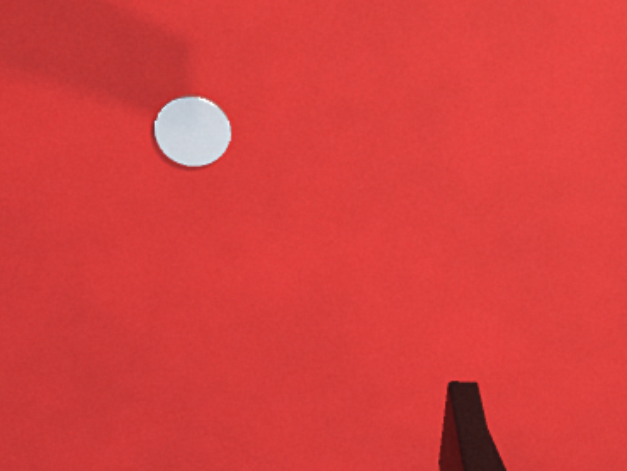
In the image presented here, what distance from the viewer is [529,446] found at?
301 millimetres

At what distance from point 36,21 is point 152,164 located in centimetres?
4.3

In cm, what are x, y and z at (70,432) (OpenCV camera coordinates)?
(-7.1, 5.7, 29.6)

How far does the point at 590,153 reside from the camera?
25.1 centimetres

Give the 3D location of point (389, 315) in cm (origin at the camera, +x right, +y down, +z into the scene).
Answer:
(2.1, 2.2, 27.6)

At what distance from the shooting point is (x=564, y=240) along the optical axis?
264 millimetres

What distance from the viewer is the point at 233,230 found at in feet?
0.86

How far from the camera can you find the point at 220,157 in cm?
25.1

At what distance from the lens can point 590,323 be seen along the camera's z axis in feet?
0.91

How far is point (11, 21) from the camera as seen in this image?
23.3cm

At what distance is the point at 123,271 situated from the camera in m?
0.27

